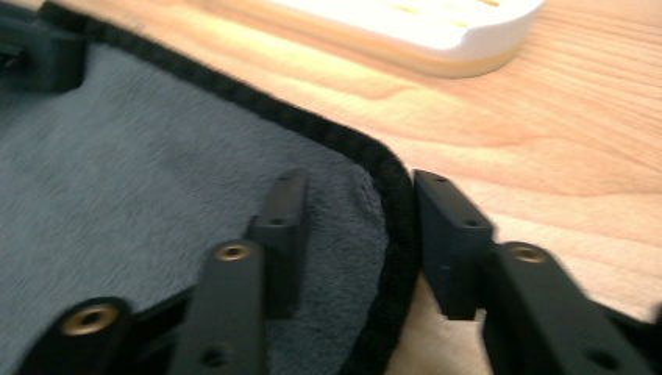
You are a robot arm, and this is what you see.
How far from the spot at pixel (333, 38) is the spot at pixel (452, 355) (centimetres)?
13.1
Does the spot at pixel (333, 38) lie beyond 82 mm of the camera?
yes
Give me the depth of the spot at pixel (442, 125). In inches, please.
5.1
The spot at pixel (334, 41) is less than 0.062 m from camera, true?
no
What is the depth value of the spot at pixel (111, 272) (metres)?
0.094
